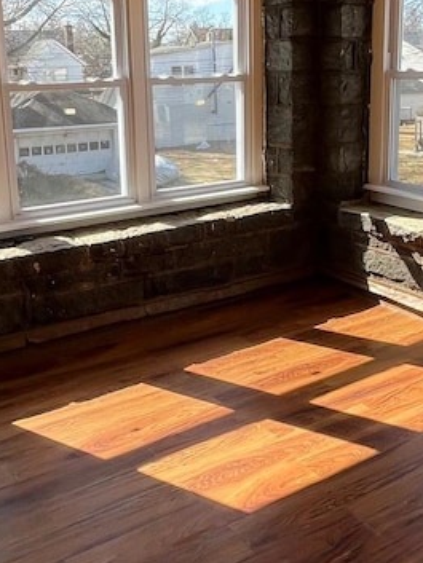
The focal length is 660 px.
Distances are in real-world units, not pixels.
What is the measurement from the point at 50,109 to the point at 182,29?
3.24 feet

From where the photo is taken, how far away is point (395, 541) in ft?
7.40

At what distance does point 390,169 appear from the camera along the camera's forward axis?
4303 millimetres

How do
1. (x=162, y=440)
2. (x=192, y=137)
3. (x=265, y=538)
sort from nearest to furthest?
(x=265, y=538) < (x=162, y=440) < (x=192, y=137)

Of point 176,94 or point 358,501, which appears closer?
point 358,501

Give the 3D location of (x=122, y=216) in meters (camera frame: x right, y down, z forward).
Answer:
(-0.54, -0.41, 3.93)

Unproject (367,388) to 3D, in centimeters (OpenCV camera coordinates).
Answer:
(73, 49, 319)

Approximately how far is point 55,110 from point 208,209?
116 centimetres

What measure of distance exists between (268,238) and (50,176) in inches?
57.5

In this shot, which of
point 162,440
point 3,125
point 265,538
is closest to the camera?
point 265,538

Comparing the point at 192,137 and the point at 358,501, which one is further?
the point at 192,137

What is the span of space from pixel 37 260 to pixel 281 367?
138cm

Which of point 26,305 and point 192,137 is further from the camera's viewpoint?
point 192,137

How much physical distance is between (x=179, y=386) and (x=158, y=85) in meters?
1.83

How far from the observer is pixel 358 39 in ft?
13.3

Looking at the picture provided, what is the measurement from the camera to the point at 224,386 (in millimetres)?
3219

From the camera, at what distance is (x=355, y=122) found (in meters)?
4.24

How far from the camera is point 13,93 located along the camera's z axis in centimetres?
345

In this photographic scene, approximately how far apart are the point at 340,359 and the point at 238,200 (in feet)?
4.58

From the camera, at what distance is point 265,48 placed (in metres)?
4.20

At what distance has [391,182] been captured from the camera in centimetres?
430

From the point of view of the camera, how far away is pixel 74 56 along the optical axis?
11.8 ft

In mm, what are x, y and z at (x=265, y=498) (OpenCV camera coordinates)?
(191, 760, 2455)
